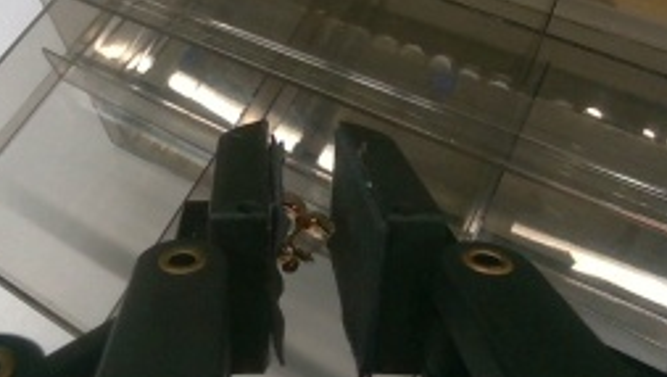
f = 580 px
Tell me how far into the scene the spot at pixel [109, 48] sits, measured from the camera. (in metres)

The depth is 0.173 m.

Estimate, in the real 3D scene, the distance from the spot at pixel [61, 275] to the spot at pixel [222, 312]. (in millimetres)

198 mm or so.

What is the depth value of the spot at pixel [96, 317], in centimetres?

I'd estimate 22.4 cm.

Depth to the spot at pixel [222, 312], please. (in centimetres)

Around 6.2 cm.

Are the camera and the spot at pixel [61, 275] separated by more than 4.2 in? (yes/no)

yes

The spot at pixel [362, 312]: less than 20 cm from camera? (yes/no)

yes

